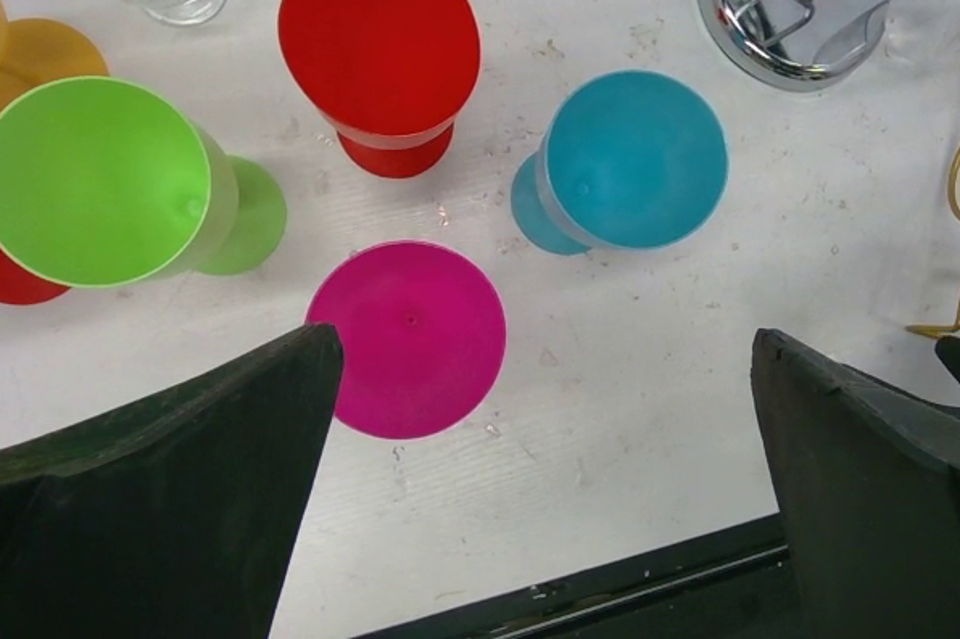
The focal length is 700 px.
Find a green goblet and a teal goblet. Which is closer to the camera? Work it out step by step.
Green goblet: at (94, 181), depth ≈ 28.1 cm
Teal goblet: at (635, 160), depth ≈ 38.2 cm
Comparison: 28.1 < 38.2
Answer: green goblet
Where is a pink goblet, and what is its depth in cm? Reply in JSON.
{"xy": [406, 338], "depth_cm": 29.0}
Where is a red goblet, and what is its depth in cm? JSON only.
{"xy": [379, 36], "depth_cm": 29.9}
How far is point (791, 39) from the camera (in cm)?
49.1
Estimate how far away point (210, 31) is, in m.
0.431
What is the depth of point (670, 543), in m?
0.484
